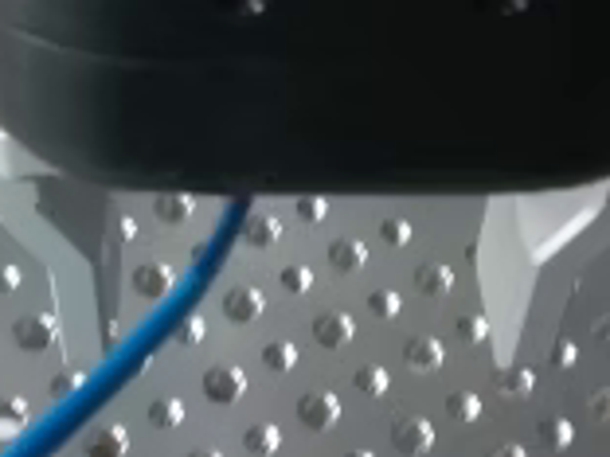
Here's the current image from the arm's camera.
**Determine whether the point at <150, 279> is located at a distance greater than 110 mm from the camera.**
yep

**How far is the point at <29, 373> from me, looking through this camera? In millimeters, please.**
227 mm

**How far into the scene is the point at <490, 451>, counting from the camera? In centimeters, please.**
24.0 cm

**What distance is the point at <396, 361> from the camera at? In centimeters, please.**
24.4 cm

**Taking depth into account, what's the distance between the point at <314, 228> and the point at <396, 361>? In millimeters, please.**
33 mm

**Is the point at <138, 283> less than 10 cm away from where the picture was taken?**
nope

